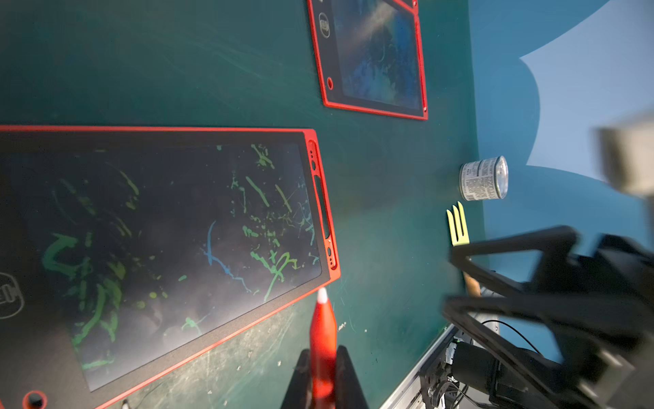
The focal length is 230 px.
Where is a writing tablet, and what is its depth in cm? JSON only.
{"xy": [166, 235], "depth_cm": 14.7}
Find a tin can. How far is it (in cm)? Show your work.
Location: (484, 175)
Endpoints: (482, 160), (485, 199)
Apparent size = sqrt((485 - 482)**2 + (199 - 160)**2) = 39 px
True size ~ 6.8 cm
Depth = focal length * true size / apparent size = 230 * 6.8 / 39 = 40.1 cm
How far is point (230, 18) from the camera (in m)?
0.172
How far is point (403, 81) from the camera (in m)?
0.319
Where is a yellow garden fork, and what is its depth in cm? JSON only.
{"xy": [457, 220], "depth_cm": 42.9}
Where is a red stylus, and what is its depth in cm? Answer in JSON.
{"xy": [323, 322], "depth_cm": 8.2}
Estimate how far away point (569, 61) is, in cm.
41.9
